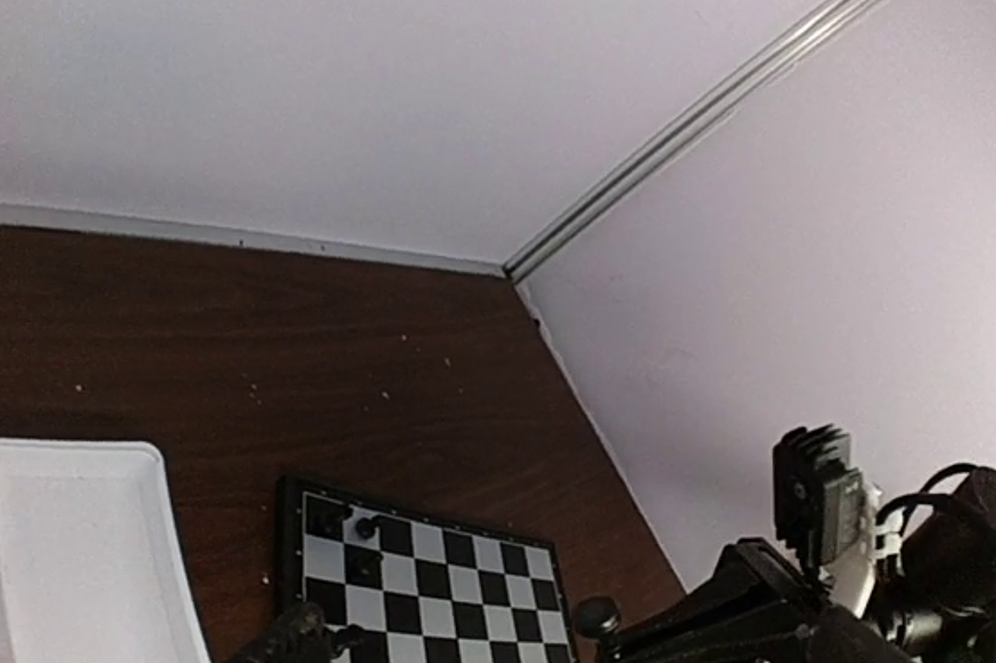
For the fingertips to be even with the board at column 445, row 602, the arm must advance 0.243 m.
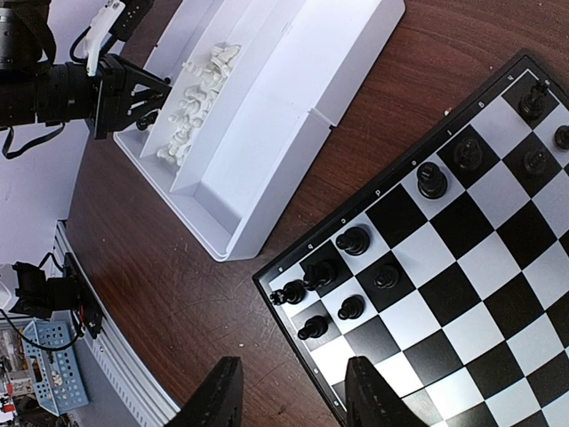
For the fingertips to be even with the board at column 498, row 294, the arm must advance 0.056 m.
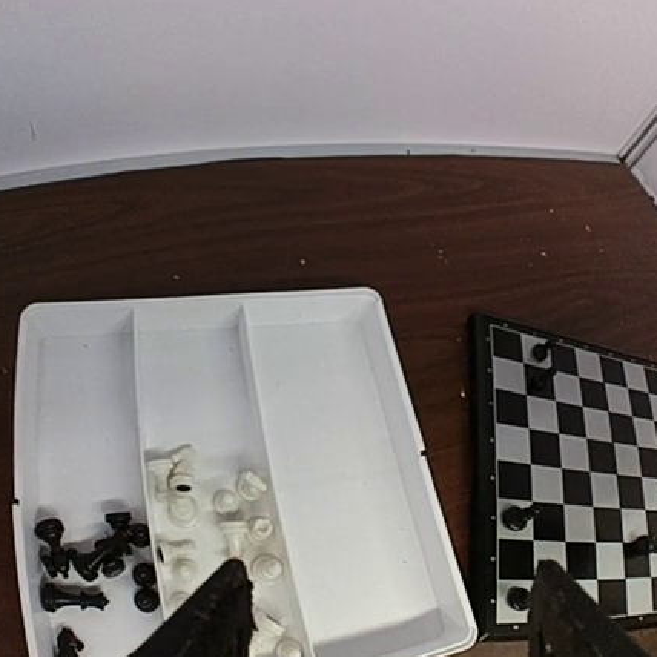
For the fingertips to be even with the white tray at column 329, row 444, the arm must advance 0.232 m.
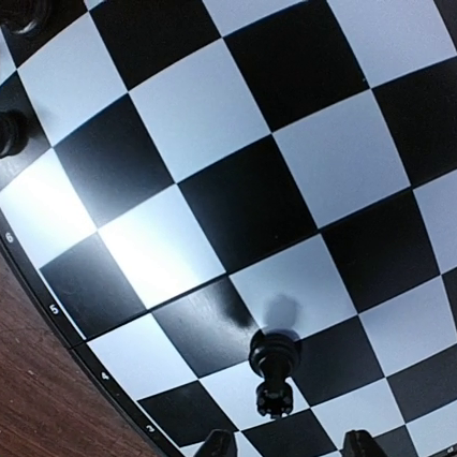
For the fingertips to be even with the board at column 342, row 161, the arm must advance 0.042 m.
